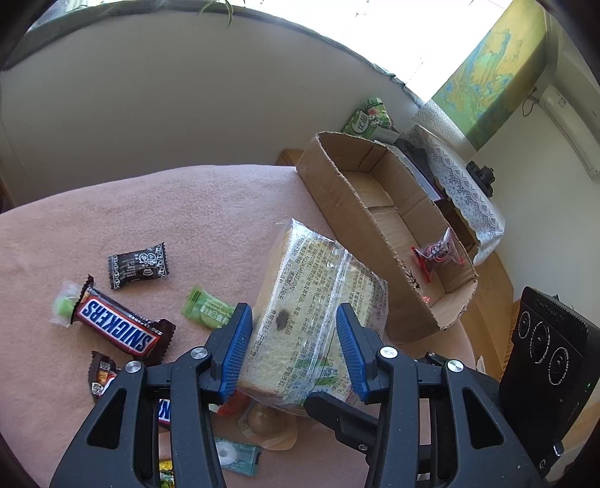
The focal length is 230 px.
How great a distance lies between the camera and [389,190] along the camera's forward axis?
35.4 centimetres

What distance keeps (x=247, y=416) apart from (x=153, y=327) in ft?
0.28

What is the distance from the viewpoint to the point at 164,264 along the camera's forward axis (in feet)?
0.50

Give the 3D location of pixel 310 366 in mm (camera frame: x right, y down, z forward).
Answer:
(8, 64, 114)

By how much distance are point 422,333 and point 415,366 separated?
0.456 ft

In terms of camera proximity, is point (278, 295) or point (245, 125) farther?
point (245, 125)

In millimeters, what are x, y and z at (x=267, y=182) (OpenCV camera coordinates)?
(-32, -78, 259)

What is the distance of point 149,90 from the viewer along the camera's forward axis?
35.1cm

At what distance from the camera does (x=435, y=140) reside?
2.987ft

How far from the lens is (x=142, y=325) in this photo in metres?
0.12

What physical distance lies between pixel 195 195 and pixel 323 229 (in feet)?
0.46

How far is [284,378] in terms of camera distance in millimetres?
108

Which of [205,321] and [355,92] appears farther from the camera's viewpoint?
[355,92]

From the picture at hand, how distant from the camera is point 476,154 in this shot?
61.51 inches

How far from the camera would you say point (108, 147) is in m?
0.40

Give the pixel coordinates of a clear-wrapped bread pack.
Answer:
[319,300]

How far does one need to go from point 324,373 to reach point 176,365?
8.2 centimetres

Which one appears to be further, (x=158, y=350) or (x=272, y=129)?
(x=272, y=129)
